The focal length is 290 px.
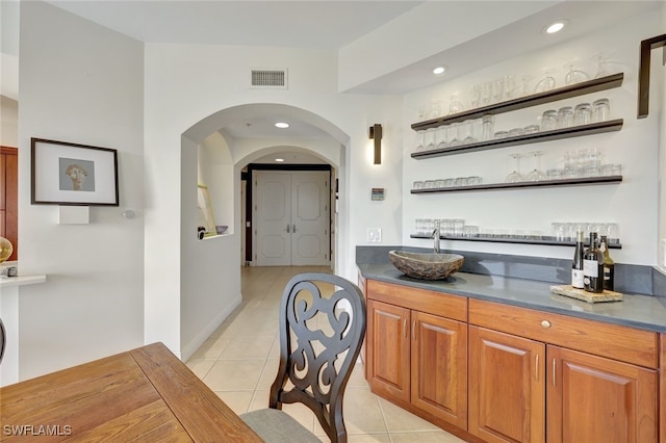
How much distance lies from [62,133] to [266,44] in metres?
1.66

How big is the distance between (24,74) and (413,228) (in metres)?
2.98

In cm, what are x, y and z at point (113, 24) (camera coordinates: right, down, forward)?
(-166, -150, 218)

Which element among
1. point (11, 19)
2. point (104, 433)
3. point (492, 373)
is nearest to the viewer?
point (104, 433)

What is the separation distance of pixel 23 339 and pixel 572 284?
336 centimetres

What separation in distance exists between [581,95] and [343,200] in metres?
2.58

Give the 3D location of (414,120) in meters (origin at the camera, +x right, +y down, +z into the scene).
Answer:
(0.71, -0.88, 2.49)

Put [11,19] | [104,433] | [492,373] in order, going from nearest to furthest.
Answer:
[104,433]
[492,373]
[11,19]

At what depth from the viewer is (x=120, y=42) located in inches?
89.7

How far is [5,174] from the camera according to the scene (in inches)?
105

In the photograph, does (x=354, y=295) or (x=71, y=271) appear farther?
(x=71, y=271)

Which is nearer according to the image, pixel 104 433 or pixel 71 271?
pixel 104 433

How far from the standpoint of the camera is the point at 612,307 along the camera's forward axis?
1323mm

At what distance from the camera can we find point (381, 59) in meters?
2.21

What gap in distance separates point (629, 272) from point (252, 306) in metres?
3.91

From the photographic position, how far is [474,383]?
1576mm

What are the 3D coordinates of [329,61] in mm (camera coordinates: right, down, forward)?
(-32, -1397, 2508)

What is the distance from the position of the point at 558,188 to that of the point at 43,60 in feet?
11.6

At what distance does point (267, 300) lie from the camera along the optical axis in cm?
446

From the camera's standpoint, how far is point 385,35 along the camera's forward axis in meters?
2.18

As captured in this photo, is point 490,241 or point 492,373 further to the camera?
point 490,241

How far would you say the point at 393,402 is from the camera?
199cm

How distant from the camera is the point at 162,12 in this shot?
2045mm
